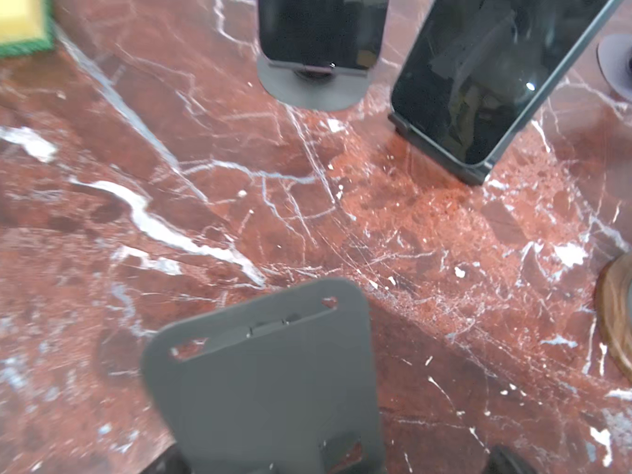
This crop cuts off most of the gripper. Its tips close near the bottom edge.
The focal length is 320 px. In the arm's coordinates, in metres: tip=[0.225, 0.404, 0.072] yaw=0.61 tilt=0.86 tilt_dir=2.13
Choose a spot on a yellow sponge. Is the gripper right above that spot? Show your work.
Yellow sponge: at (5, 33)
Where the gripper would land: (330, 458)
Error right in the picture ~ -0.197 m
Error up in the picture ~ 0.219 m
Picture right, in the arm's axes = (cos(yaw), sin(yaw)) = (cos(0.61), sin(0.61)) = (0.820, 0.573)
Picture up, in the arm's axes = (-sin(yaw), cos(yaw)) = (-0.573, 0.820)
Move = error right * picture right + error up * picture up = -0.197 * (0.820, 0.573) + 0.219 * (-0.573, 0.820) = (-0.287, 0.067) m
Goal = tip + move = (0.225, 0.404) + (-0.287, 0.067) = (-0.062, 0.471) m
Length of the move = sqrt((-0.287)**2 + 0.067**2) = 0.295 m
Lined up (within 0.02 m)? 0.295 >= 0.02, so no
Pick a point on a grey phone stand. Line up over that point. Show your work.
Grey phone stand: at (267, 407)
Where the gripper would land: (330, 458)
Error right in the picture ~ -0.018 m
Error up in the picture ~ 0.014 m
Picture right, in the arm's axes = (cos(yaw), sin(yaw)) = (cos(0.61), sin(0.61)) = (0.820, 0.573)
Picture up, in the arm's axes = (-sin(yaw), cos(yaw)) = (-0.573, 0.820)
Move = error right * picture right + error up * picture up = -0.018 * (0.820, 0.573) + 0.014 * (-0.573, 0.820) = (-0.023, 0.001) m
Goal = tip + move = (0.225, 0.404) + (-0.023, 0.001) = (0.202, 0.405) m
Length of the move = sqrt((-0.023)**2 + 0.001**2) = 0.023 m
Already lined up (within 0.02 m)? 0.023 >= 0.02, so no
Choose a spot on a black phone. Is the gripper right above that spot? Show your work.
Black phone: at (493, 51)
Where the gripper would land: (330, 458)
Error right in the picture ~ 0.084 m
Error up in the picture ~ 0.172 m
Picture right, in the arm's axes = (cos(yaw), sin(yaw)) = (cos(0.61), sin(0.61)) = (0.820, 0.573)
Picture up, in the arm's axes = (-sin(yaw), cos(yaw)) = (-0.573, 0.820)
Move = error right * picture right + error up * picture up = 0.084 * (0.820, 0.573) + 0.172 * (-0.573, 0.820) = (-0.030, 0.189) m
Goal = tip + move = (0.225, 0.404) + (-0.030, 0.189) = (0.195, 0.593) m
Length of the move = sqrt((-0.030)**2 + 0.189**2) = 0.191 m
Lined up (within 0.02 m)? 0.191 >= 0.02, so no
